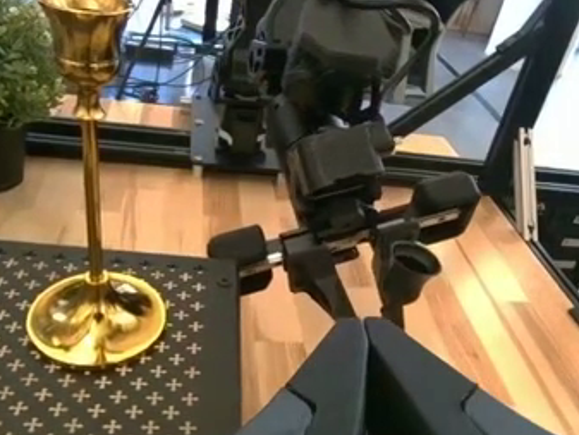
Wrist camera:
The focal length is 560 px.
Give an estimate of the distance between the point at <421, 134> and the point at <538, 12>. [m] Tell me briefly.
Roughly 0.304 m in a straight line.

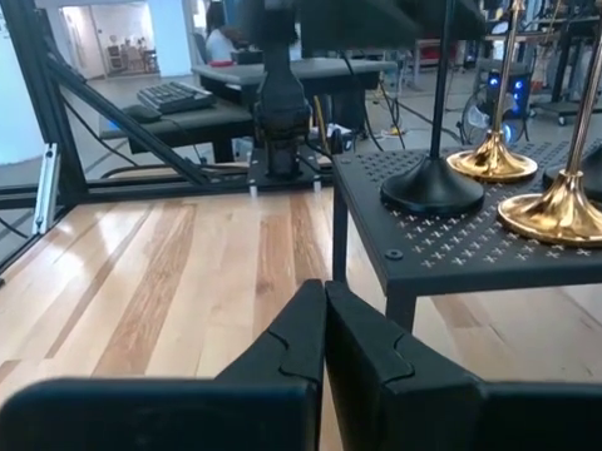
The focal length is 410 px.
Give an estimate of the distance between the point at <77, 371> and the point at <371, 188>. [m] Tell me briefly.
Roughly 0.280 m in a straight line.

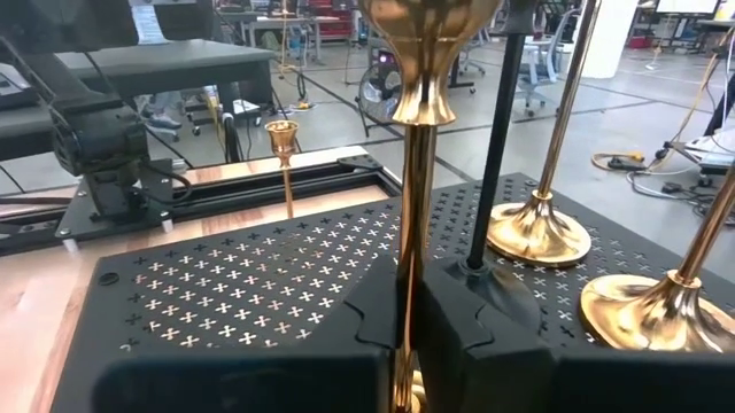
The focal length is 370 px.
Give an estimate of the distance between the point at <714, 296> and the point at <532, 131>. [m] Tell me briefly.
Roughly 3.496 m in a straight line.

